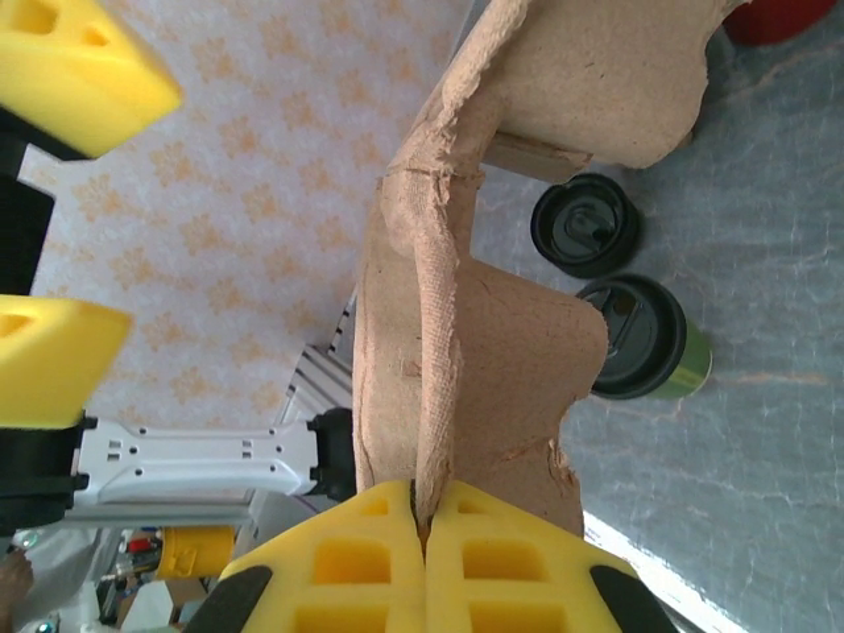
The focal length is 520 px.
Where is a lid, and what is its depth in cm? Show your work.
Pixel: (642, 315)
Edge pixels: (626, 274), (644, 393)
Size in the image = √((644 - 626)² + (393 - 274)²) = 120 px
True size ≈ 8.1 cm
Depth = focal length · true size / size in the image = 520 · 8.1 / 120 = 35.1 cm
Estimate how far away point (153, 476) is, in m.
0.429
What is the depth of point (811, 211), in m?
0.386
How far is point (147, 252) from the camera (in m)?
0.666
